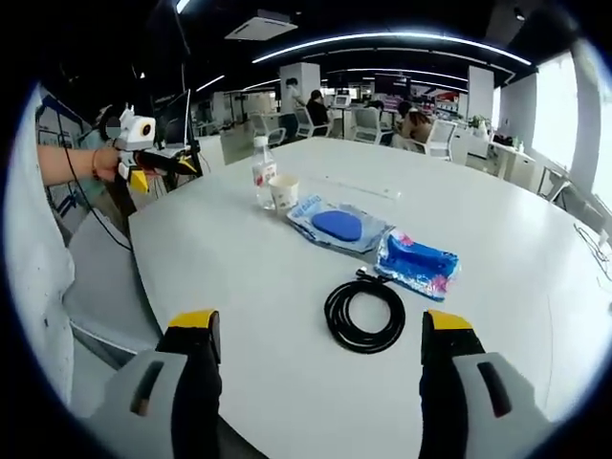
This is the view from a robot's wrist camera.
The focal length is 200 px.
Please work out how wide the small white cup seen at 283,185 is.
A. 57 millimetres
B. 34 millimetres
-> A.
